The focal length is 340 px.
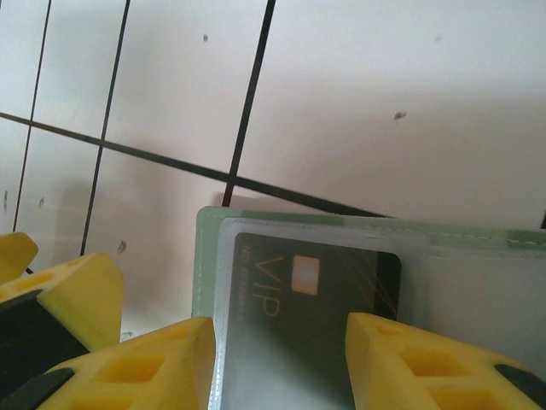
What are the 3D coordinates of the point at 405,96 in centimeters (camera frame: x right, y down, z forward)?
(3.9, -3.3, 9.8)

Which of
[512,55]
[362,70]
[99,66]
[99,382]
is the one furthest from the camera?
[99,66]

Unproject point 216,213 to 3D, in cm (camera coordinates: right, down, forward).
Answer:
(-2.2, 0.2, 13.1)

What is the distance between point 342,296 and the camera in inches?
3.78

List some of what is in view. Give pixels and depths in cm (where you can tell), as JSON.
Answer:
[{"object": "holder", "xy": [206, 257], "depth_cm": 13.1}, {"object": "clear pocket", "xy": [478, 286]}]

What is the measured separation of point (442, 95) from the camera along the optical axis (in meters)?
0.093

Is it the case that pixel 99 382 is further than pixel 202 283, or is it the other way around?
pixel 202 283

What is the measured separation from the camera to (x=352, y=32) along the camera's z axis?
0.355ft

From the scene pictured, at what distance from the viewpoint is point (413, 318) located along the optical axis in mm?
91

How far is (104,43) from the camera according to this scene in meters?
0.192

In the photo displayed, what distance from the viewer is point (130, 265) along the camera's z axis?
0.169 meters

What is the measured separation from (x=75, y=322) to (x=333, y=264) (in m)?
0.078

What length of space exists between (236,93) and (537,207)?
0.105 meters

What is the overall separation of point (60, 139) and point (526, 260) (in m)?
0.246

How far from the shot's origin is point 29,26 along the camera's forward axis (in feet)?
0.825

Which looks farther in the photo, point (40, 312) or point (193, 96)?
point (193, 96)

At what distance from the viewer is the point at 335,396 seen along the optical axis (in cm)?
9.7

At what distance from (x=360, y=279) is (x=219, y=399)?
0.068 metres
